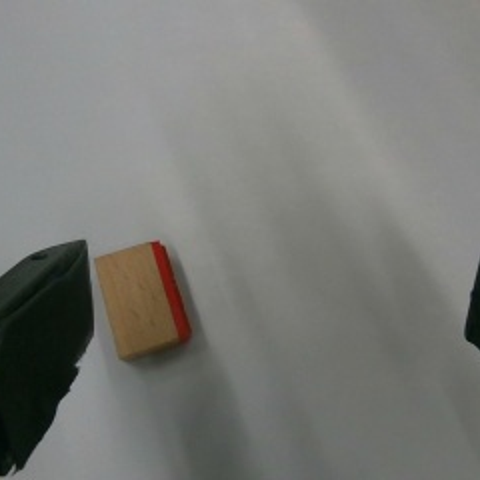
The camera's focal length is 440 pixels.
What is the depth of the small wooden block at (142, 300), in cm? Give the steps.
Physical span: about 3.6 cm
Opposite edges: (127, 248), (157, 351)
Span in the image = sqrt((157 - 127)^2 + (351 - 248)^2) = 107 px
Distance from the camera = focal length * physical span / span in the image = 440 * 3.6 / 107 = 14.8 cm
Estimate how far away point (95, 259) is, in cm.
14.8
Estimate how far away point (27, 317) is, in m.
0.067
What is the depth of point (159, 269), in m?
0.147
